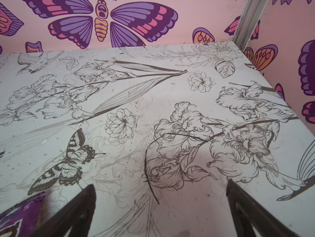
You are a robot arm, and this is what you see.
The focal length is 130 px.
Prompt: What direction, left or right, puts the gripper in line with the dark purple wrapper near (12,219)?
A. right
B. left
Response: B. left

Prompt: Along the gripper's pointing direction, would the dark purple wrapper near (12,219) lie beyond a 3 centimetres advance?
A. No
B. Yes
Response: A. No

